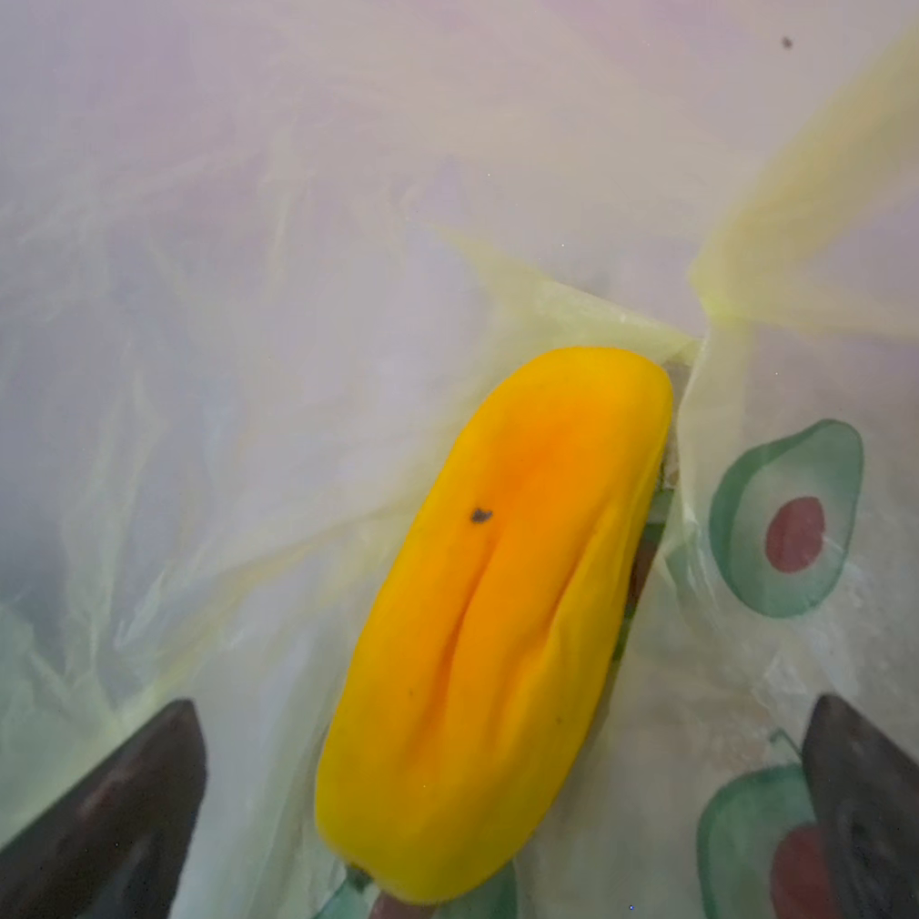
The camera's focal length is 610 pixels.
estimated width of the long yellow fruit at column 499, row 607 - 5 cm
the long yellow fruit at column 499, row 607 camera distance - 13 cm
